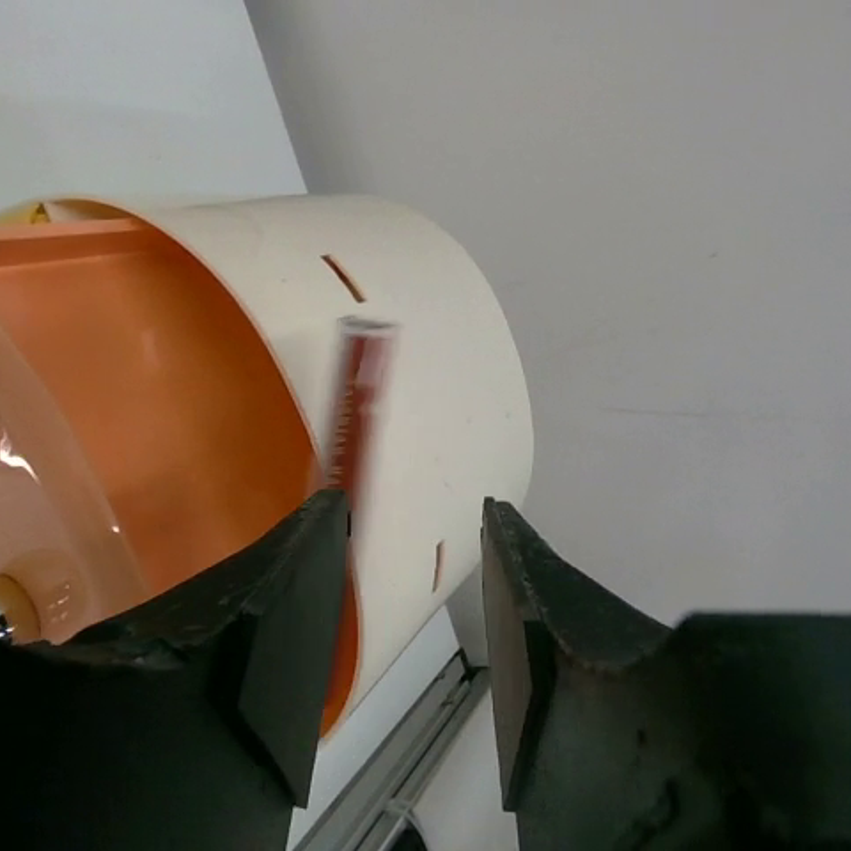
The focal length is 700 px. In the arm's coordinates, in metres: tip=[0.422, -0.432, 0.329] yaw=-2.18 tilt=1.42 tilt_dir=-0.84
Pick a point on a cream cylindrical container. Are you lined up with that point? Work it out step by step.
Cream cylindrical container: pixel (442, 355)
Spot straight below the gripper: left of the picture
Gap right in the picture ≈ 0.088 m
Gap up in the picture ≈ 0.097 m
Picture right, in the arm's axes = (cos(yaw), sin(yaw)) = (cos(-2.18), sin(-2.18)) = (-0.572, -0.820)
Picture up, in the arm's axes = (-sin(yaw), cos(yaw)) = (0.820, -0.572)
Move = gap right · picture right + gap up · picture up = 0.088 · (-0.572, -0.820) + 0.097 · (0.820, -0.572) = (0.029, -0.128) m
Goal = tip + move = (0.422, -0.432) + (0.029, -0.128) = (0.451, -0.560) m
Distance to move = √(0.029² + (-0.128)²) = 0.131 m
Lined up (within 0.02 m)? 0.131 ≥ 0.02, so no
